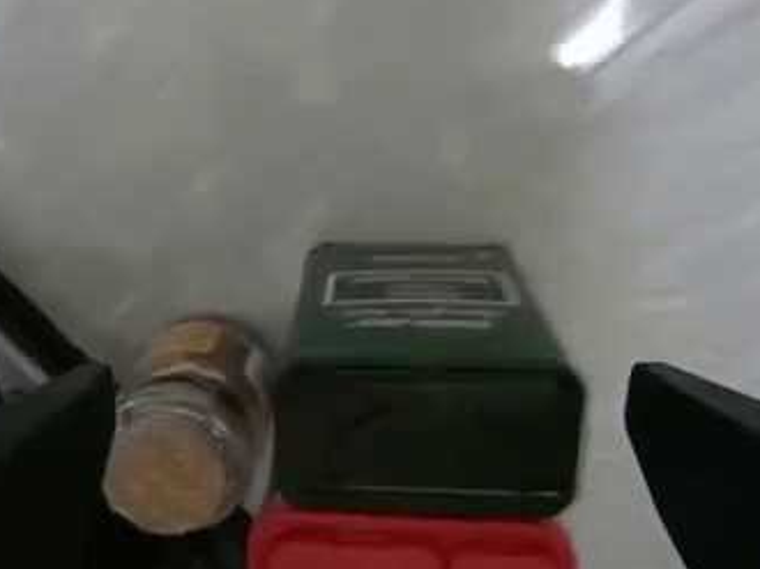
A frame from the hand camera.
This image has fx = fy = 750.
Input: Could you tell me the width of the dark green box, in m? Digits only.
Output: 0.056
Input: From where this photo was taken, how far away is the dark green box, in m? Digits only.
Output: 0.144
